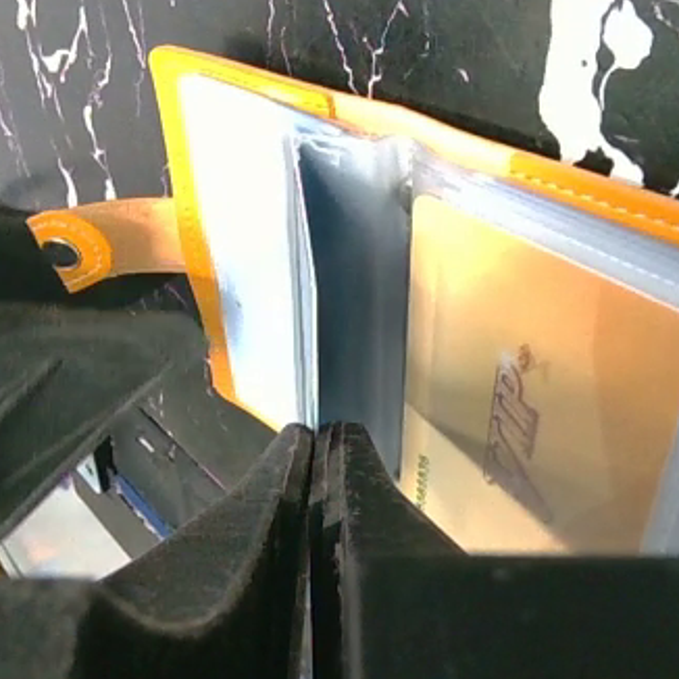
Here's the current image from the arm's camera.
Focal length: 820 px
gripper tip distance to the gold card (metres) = 0.044
